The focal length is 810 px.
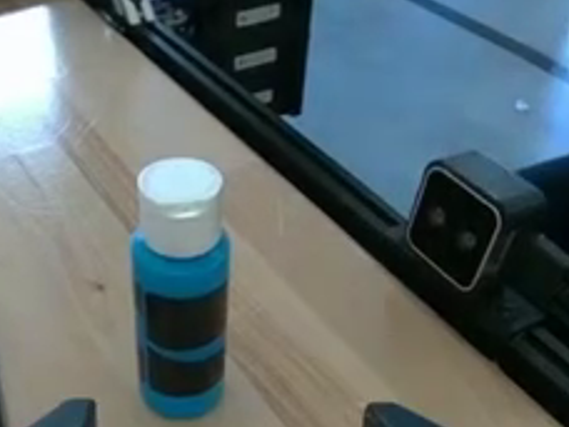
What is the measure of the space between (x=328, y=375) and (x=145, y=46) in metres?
0.320

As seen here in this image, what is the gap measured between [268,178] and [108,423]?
0.184 meters

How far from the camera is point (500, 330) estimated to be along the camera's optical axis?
349mm

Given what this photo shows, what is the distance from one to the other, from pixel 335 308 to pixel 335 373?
0.128 ft

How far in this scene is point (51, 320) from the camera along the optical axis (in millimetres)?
340

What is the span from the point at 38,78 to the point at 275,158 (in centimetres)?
17.1

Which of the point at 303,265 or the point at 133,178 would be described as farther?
the point at 133,178

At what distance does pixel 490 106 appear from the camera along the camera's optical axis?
220.0cm

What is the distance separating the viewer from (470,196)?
34.6 centimetres

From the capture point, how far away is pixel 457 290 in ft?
1.184

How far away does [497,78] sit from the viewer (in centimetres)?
231.9

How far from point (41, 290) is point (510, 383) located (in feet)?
0.667

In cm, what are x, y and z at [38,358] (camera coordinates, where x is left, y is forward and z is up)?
(10.2, 32.1, -6.0)

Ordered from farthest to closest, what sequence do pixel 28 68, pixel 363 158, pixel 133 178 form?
1. pixel 363 158
2. pixel 28 68
3. pixel 133 178

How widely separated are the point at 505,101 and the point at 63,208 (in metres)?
1.961

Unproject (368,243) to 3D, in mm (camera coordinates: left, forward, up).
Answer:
(-39, 407, -15)

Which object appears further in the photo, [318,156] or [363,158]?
[363,158]

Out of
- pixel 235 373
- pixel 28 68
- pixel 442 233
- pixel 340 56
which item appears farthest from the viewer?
pixel 340 56

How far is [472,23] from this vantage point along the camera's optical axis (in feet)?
8.584

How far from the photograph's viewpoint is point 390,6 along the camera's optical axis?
2.684m

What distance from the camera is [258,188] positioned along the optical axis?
43.3cm

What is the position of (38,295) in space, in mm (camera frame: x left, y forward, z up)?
(111, 351, -37)

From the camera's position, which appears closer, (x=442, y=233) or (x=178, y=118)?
(x=442, y=233)
